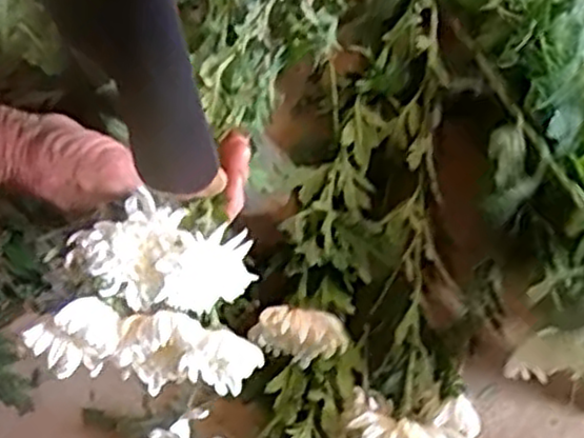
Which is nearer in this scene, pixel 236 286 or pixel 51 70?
pixel 236 286

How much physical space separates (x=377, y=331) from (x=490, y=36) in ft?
0.821

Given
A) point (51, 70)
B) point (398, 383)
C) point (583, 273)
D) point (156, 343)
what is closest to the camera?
point (156, 343)

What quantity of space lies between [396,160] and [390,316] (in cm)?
12.6

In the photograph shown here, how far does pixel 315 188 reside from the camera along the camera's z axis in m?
0.559

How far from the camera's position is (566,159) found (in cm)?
49.5

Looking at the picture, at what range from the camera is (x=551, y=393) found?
0.513 m

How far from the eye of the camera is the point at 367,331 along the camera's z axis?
1.671 ft

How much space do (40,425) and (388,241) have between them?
0.261 metres

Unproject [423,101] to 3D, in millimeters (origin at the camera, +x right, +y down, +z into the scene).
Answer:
(102, -91, 588)

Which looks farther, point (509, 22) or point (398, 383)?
point (509, 22)

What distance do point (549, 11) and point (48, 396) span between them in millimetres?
447

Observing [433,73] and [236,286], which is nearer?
[236,286]

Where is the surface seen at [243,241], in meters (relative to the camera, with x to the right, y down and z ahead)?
(-0.025, 0.012, 0.394)

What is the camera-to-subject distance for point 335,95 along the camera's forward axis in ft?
2.026

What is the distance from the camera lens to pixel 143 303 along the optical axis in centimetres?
39.1

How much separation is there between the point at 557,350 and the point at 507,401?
6.8 cm

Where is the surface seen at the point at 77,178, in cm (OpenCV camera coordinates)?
(-11.6, -2.2, 41.3)

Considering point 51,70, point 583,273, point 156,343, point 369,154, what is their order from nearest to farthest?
point 156,343 → point 583,273 → point 369,154 → point 51,70

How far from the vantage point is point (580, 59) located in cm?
51.8

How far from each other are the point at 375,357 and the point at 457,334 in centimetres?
6.1

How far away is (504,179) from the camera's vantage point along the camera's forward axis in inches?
19.56

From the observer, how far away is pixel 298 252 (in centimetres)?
48.0
